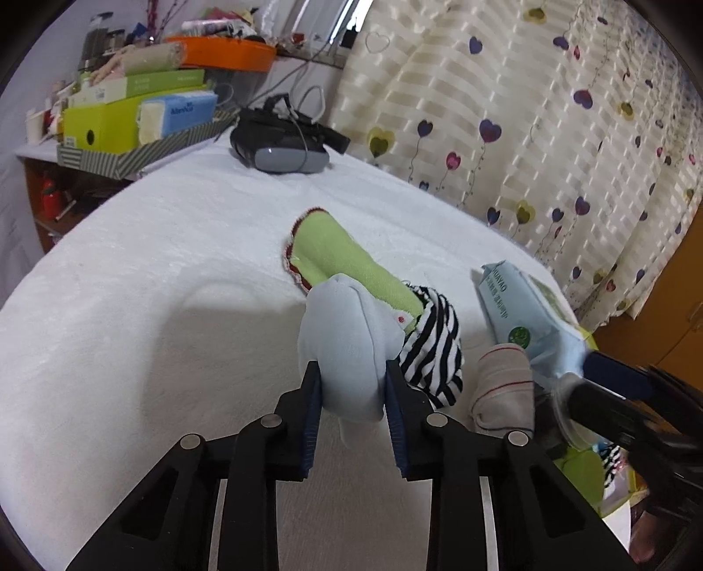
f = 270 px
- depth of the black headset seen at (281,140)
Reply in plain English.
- 0.300 meters, roughly.
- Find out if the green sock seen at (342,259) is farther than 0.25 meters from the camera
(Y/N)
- N.
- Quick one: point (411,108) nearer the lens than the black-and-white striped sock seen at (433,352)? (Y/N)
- N.
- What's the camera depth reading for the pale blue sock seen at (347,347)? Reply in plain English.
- It's roughly 0.106 meters from the lens.
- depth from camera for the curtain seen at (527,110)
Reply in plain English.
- 0.432 meters, roughly.
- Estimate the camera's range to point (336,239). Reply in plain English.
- Around 0.179 meters.
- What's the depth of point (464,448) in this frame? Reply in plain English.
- About 0.063 meters from the camera.
